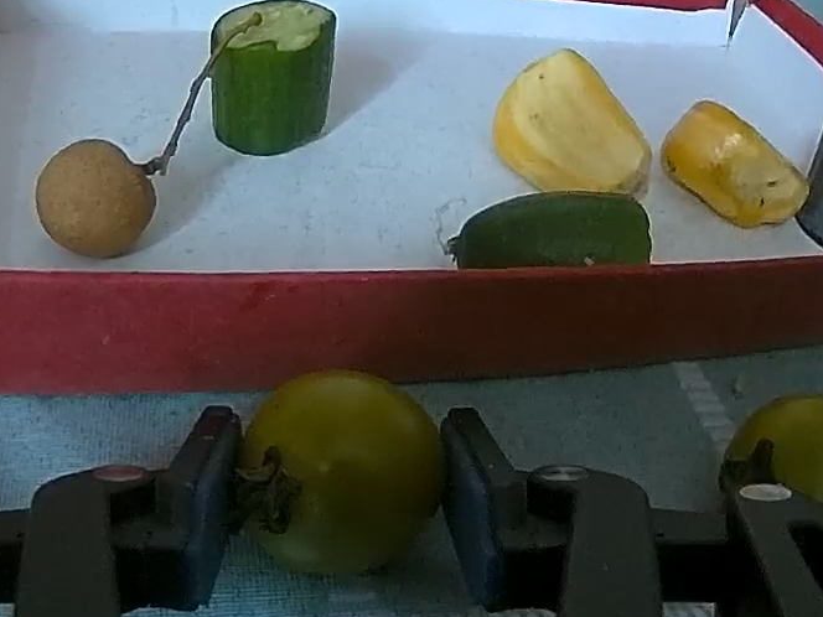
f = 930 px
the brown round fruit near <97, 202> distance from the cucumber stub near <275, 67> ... 6.5 cm
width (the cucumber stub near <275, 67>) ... 3.2 cm
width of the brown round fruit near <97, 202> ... 2.7 cm
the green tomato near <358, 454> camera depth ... 13.1 cm
